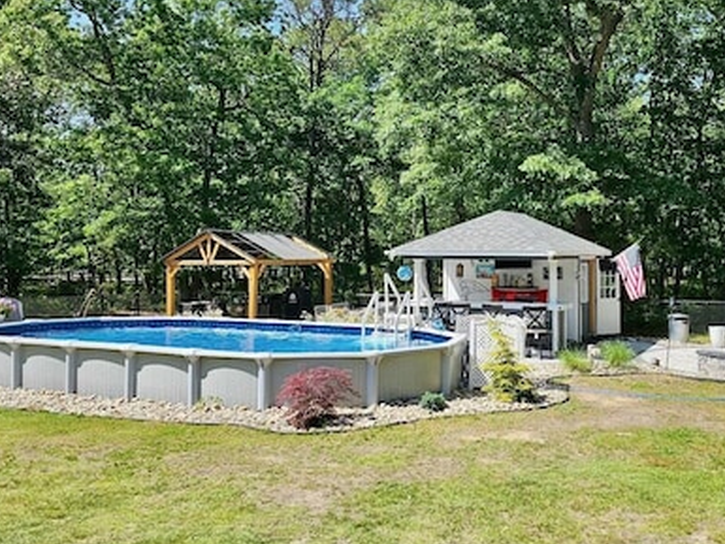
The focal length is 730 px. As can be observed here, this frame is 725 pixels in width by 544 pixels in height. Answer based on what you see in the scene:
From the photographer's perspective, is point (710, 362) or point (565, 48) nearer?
point (710, 362)

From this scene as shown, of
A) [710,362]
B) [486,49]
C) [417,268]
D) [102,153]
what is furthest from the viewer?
[102,153]

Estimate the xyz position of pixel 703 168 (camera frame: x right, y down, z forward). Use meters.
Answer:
(14.06, -4.27, 28.51)

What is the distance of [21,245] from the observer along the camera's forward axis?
3285 cm

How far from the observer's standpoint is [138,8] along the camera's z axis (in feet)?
88.5

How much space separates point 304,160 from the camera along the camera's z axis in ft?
101

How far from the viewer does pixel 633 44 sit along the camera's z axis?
90.9 ft

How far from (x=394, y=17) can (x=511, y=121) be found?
5.18m

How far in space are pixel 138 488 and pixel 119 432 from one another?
8.32 feet

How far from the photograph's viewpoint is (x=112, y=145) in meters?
25.9

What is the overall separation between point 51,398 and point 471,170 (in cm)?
1580

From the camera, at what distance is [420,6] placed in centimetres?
2372

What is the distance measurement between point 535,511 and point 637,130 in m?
26.6

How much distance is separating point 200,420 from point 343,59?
98.2 feet

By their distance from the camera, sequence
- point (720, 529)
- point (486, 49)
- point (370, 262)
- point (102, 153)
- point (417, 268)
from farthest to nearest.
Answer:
point (370, 262), point (102, 153), point (486, 49), point (417, 268), point (720, 529)

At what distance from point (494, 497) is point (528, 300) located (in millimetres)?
12088

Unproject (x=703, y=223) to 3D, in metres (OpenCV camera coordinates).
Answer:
(14.59, -2.08, 29.68)

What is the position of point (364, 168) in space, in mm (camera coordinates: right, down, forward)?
(142, -4816, 33854)

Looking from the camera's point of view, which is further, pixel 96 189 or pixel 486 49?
pixel 96 189

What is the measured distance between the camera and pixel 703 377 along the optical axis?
1238 centimetres

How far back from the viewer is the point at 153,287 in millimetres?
32380

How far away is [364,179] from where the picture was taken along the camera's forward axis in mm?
35197
